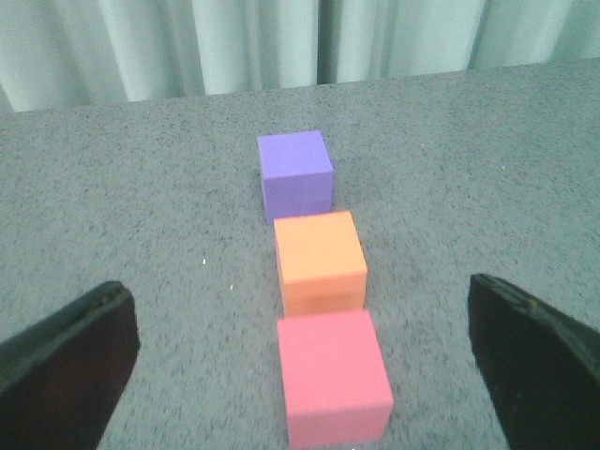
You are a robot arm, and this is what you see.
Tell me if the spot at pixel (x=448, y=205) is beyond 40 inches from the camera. No.
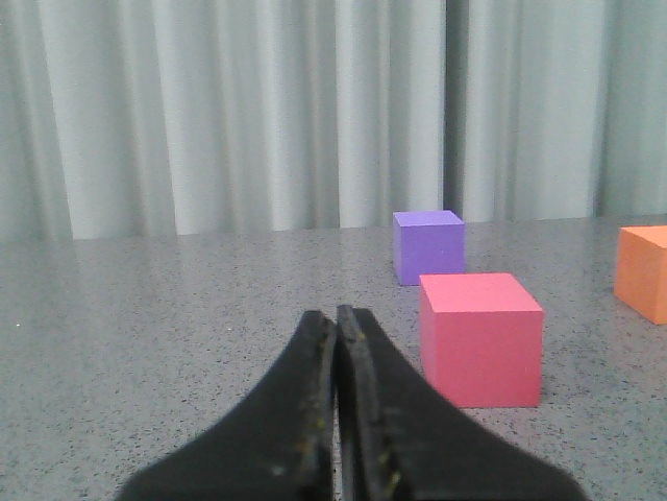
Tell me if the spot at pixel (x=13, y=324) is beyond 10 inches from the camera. Yes.
